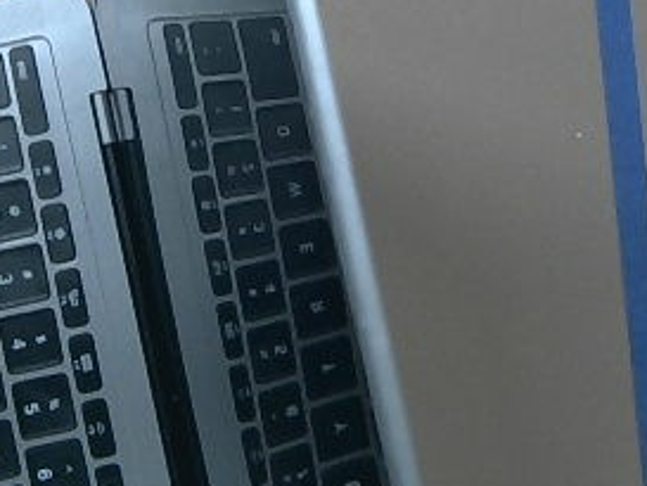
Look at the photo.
depth from camera for the surface at (74, 356)
Use cm. I'd say 32.1cm.
The surface at (423, 342) is how far from the camera? Use cm. About 33.1cm from the camera.
Judge whether the surface at (176, 368) lies more than 20cm away from the camera. Return a boolean. True
